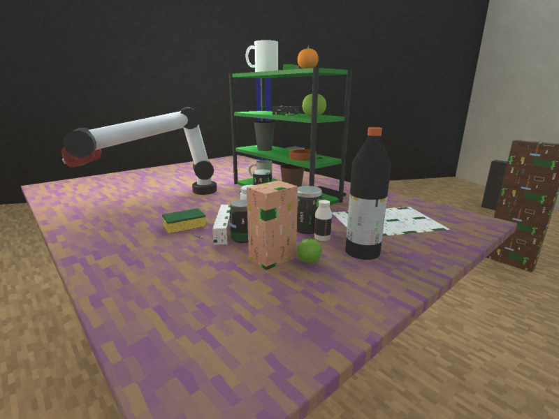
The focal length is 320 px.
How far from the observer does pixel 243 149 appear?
4.468 ft

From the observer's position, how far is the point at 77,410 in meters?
1.29

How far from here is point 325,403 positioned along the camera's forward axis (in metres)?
1.32

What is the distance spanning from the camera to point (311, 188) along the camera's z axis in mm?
931

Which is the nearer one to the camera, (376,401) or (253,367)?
(253,367)

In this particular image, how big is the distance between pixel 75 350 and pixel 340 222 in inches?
57.84

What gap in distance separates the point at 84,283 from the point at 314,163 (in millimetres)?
710

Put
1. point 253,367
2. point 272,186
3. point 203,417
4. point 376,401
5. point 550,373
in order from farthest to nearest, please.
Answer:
point 550,373, point 376,401, point 272,186, point 253,367, point 203,417

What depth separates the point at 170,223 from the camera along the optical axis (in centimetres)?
92.6

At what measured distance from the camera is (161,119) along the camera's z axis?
1101 millimetres

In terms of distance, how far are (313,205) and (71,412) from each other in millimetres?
1283

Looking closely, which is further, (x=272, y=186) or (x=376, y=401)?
(x=376, y=401)

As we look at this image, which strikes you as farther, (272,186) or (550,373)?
(550,373)

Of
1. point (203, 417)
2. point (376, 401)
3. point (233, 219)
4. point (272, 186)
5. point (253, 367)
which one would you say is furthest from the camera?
point (376, 401)

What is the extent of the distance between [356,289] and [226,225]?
0.38m

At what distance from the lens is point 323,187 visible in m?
1.36

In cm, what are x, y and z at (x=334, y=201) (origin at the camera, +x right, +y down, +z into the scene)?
(20.1, -2.9, 118.5)

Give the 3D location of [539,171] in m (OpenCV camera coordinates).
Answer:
(1.703, -0.250, 2.118)

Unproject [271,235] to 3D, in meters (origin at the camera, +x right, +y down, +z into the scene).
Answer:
(-0.018, 0.059, 0.725)

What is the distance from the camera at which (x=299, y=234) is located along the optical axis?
929 mm

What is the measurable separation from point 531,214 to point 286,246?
2.23 meters

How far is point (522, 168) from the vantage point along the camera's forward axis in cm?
218.3

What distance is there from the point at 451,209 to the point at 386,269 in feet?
1.78
